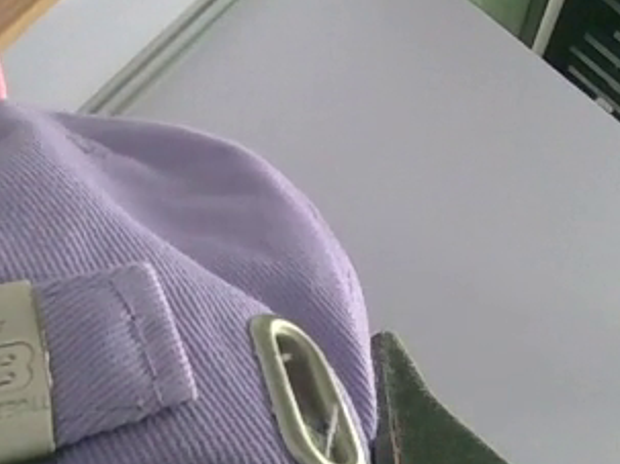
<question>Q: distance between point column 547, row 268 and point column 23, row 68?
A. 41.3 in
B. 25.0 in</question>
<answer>B</answer>
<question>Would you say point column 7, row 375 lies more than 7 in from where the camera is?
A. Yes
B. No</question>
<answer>B</answer>
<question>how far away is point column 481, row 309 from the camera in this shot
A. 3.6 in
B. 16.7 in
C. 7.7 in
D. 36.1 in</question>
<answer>D</answer>
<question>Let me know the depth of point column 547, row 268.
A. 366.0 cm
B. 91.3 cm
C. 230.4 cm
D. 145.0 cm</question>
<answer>B</answer>
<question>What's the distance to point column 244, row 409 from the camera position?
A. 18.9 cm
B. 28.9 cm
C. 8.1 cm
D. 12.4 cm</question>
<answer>C</answer>
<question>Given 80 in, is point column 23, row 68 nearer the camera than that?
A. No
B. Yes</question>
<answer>B</answer>
